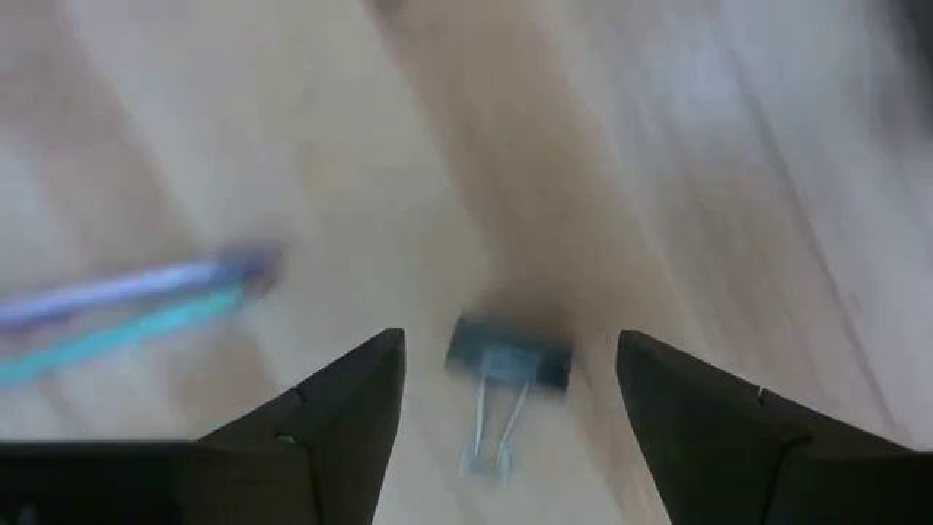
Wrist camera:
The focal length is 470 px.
In the end effector frame, the vertical misalignment between the approach axis and the black binder clip at (508,358) is 17 millimeters down.
The sideways correction needed to align the end effector with the teal pen at (115,336) is 137 millimeters left.
Horizontally, the purple pen at (133,292) is offset from the gripper to the left.
The remaining forward travel before the fingers are even with the teal pen at (115,336) is 53 millimeters.
